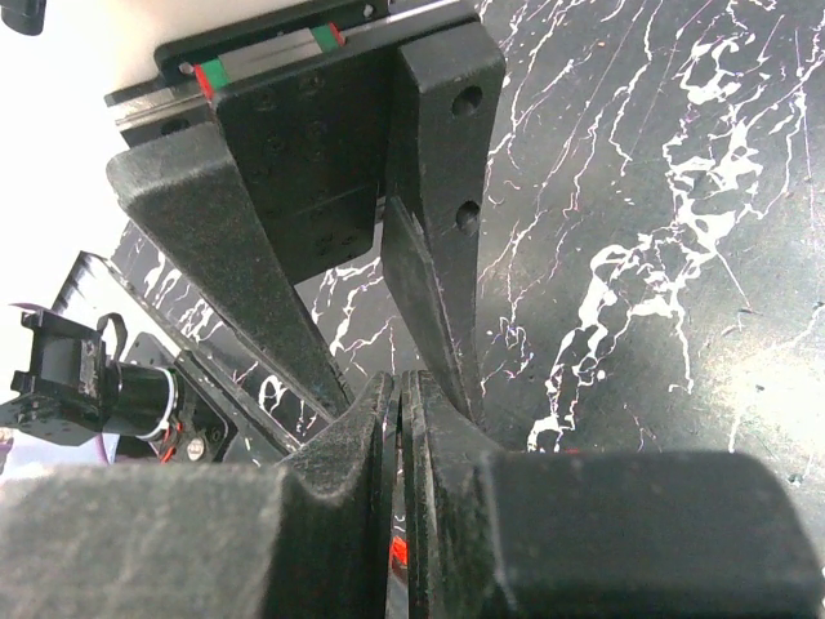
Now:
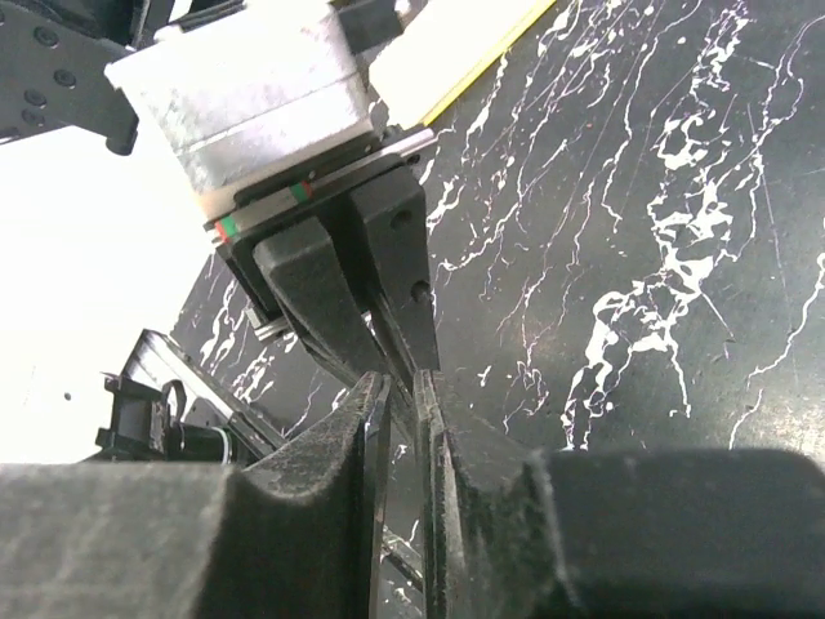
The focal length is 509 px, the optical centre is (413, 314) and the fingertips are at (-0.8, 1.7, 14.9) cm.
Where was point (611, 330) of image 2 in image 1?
[610, 289]
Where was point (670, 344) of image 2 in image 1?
[676, 310]
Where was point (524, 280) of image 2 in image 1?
[512, 224]
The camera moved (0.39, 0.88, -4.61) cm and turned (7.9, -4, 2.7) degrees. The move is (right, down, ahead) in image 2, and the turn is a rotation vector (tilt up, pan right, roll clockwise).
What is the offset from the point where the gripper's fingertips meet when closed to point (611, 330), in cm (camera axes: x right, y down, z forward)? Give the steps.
In image 1: (610, 289)
Lens distortion: small
Corrected for the turn = (610, 289) rotated by (-7.9, 4, -2.7) degrees = (653, 349)
Disparity in x = 653 - 611 = 42 px
Pixels from centre = 653 - 413 = 240 px
Depth = (focal length · move right - pixels from centre · move ahead) / disparity = (509 · 0.39 - 240 · (-4.61)) / 42 = (198.51 - (-1106.4)) / 42 = 1304.91 / 42 = 31.1 cm
Right of the camera = (x - centre x) · depth / focal length = (611 - 413) · 31.1 / 509 = 12.1 cm
Down from the camera = (y - centre y) · depth / focal length = (330 - 314) · 31.1 / 509 = 1.0 cm
Offset = (right, down, depth) - fingertips = (12.1, 1.0, 31.1) - (-0.8, 1.7, 14.9) = (12.9, -0.7, 16.2) cm
Would closing now pinch that exact spot? no
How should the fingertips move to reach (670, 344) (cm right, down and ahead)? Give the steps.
In image 1: (676, 310)
Lens distortion: small
Corrected for the turn = (676, 310) rotated by (-7.9, 4, -2.7) degrees = (726, 368)
Disparity in x = 726 - 670 = 56 px
Pixels from centre = 726 - 413 = 313 px
Depth = (focal length · move right - pixels from centre · move ahead) / disparity = (509 · 0.39 - 313 · (-4.61)) / 56 = (198.51 - (-1442.93)) / 56 = 1641.44 / 56 = 29.3 cm
Right of the camera ≈ 15.0 cm
Down from the camera ≈ 1.8 cm
Offset = (right, down, depth) - fingertips = (15.0, 1.8, 29.3) - (-0.8, 1.7, 14.9) = (15.8, 0.1, 14.4) cm
Would closing now pinch that exact spot? no
